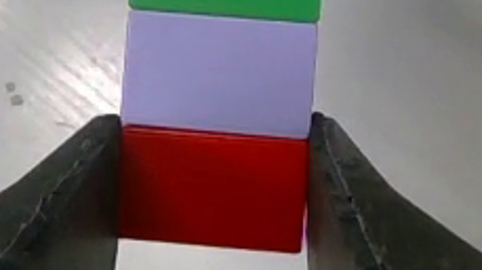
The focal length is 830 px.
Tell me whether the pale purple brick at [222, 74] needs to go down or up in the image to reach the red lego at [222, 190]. down
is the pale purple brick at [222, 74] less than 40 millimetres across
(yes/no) yes
